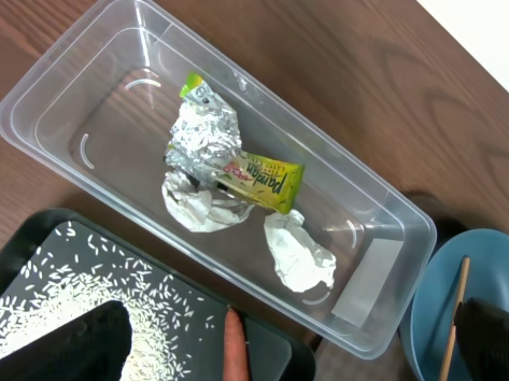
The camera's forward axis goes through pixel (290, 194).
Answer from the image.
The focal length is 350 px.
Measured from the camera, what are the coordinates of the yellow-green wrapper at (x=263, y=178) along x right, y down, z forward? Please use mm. (-25, -15, 322)
